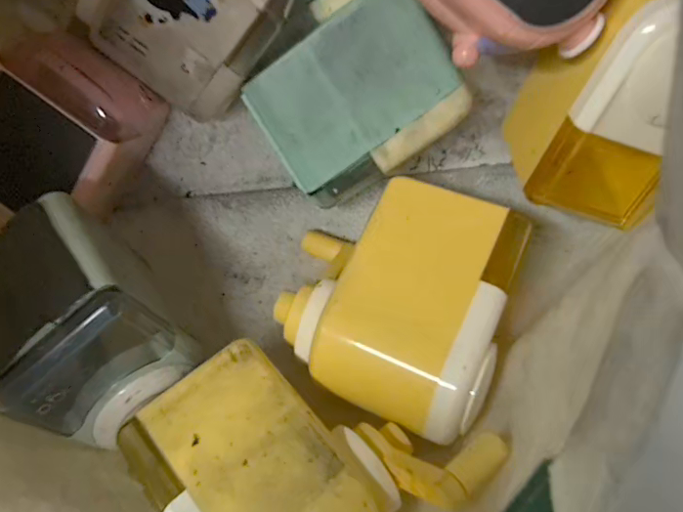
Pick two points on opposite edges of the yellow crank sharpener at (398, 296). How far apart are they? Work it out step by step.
Physical span ~ 8.6 cm
Opposite edges: (364, 407), (432, 186)
Apparent span = sqrt((432 - 364)**2 + (407 - 186)**2) = 231 px
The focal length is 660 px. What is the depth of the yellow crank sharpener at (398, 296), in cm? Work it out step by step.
Depth = focal length * physical span / apparent span = 660 * 8.6 / 231 = 24.6 cm
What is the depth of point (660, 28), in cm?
21.5
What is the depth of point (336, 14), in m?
0.25
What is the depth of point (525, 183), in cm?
26.5
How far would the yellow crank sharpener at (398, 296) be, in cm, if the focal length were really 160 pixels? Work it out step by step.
Depth = focal length * physical span / apparent span = 160 * 8.6 / 231 = 6.0 cm
